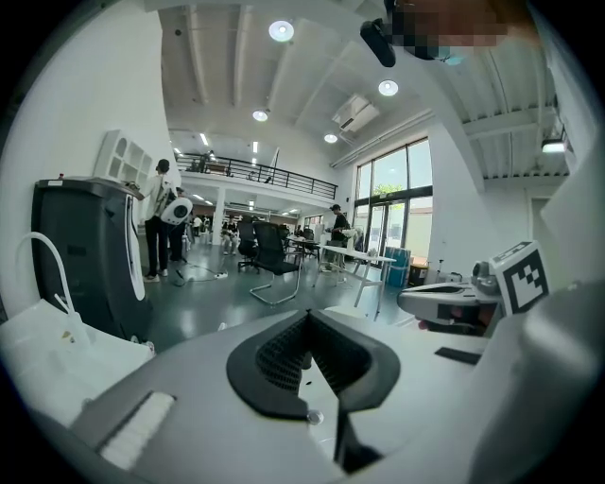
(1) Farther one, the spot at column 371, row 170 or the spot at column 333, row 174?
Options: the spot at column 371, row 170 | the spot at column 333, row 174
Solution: the spot at column 333, row 174
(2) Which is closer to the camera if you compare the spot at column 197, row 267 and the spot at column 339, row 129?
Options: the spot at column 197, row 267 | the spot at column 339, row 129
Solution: the spot at column 197, row 267
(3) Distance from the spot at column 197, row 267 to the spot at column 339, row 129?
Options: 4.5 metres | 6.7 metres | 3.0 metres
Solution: 6.7 metres
